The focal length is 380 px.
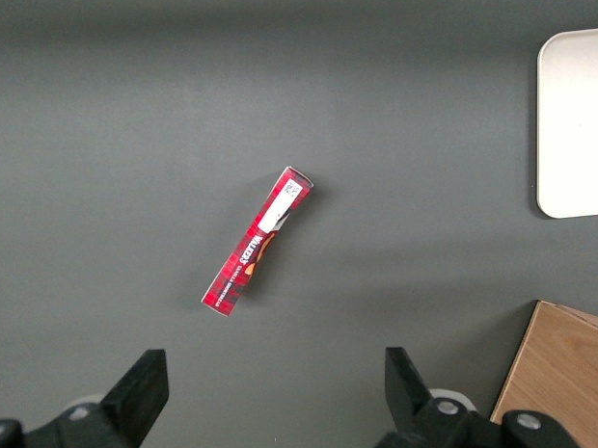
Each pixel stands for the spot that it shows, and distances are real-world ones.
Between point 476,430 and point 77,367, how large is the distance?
26.03 inches

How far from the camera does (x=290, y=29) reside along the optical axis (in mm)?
523

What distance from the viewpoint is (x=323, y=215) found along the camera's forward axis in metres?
0.56

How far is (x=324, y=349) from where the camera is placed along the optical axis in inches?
23.25

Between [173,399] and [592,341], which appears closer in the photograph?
[592,341]

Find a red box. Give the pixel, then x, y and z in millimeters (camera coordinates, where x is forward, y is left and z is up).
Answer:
(258, 242), at (494, 54, -24)

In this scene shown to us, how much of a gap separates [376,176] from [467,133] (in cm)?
14.6

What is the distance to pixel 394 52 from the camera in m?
0.53

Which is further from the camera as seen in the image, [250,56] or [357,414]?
[357,414]

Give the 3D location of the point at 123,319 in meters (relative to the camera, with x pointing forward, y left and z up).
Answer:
(0.581, 0.274, -0.150)

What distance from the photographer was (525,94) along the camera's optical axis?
541 mm

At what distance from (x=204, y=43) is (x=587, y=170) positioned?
0.59 m

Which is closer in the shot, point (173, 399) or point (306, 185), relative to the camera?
point (306, 185)

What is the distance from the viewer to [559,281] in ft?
1.91

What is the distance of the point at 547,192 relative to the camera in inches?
21.99

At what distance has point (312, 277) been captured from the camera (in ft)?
1.88

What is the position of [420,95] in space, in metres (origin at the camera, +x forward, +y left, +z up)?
(0.538, -0.174, 0.184)

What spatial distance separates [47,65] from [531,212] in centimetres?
73.8
